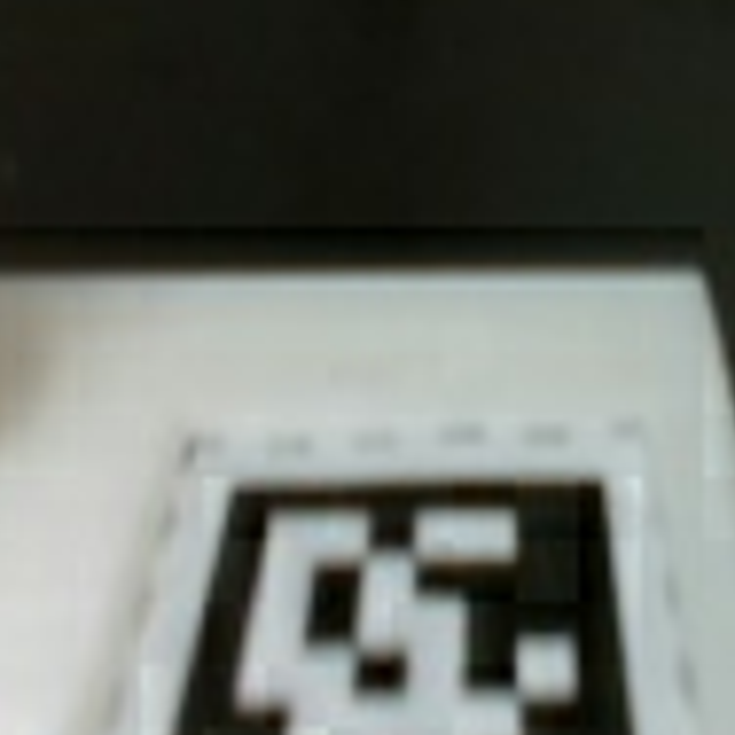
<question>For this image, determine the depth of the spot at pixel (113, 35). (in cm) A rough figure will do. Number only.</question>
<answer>13</answer>
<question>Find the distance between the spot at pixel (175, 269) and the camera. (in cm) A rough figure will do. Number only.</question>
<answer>13</answer>
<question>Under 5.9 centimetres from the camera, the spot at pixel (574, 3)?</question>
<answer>No</answer>
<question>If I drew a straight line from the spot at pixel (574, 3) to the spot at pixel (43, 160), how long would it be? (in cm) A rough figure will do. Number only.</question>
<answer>6</answer>
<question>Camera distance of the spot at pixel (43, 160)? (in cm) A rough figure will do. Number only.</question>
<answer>13</answer>
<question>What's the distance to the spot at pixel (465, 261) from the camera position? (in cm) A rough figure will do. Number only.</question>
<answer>13</answer>
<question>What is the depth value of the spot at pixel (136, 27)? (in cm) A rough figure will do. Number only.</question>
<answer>13</answer>
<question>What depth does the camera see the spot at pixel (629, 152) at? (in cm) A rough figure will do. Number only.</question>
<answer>13</answer>
